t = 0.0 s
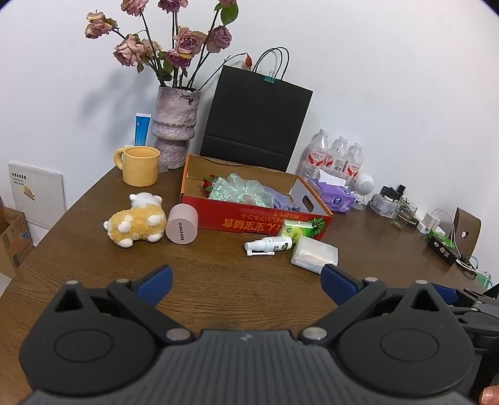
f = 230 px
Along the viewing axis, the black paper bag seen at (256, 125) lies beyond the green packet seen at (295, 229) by 13.5 cm.
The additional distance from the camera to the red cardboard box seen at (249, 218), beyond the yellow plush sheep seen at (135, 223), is 11.3 cm.
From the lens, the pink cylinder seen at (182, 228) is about 37.8 cm away.
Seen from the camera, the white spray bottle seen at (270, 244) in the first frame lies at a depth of 42.8 cm.
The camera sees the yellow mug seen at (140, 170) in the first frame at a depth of 50.4 cm.
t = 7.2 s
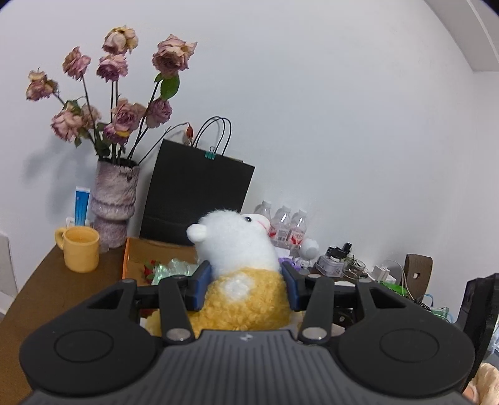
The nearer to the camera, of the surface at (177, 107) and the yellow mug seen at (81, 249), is the yellow mug seen at (81, 249).
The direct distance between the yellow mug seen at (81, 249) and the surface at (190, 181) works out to 31.7 cm.
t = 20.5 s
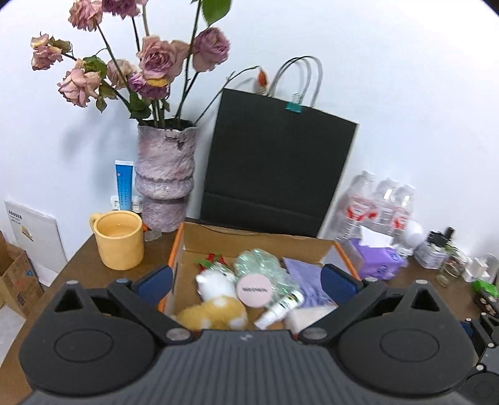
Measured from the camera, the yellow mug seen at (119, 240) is 34.8 cm away.
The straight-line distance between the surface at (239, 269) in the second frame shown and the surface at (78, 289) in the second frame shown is 45.1 cm.
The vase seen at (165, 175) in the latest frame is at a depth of 42.5 cm.
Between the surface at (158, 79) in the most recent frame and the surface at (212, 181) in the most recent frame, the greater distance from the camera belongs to the surface at (212, 181) in the most recent frame.
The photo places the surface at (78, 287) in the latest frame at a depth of 7.4 cm.
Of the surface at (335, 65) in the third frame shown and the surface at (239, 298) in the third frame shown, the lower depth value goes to the surface at (239, 298) in the third frame shown.
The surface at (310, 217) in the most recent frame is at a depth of 45.6 cm.
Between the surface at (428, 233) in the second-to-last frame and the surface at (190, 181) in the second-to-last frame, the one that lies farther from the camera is the surface at (428, 233) in the second-to-last frame.
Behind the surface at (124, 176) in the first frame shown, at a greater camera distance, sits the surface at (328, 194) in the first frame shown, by 14.6 cm.
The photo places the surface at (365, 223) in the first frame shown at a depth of 70.2 cm.
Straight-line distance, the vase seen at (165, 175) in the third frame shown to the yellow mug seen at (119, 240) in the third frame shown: 15.2 cm.
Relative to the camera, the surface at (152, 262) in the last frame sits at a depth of 42.0 cm.
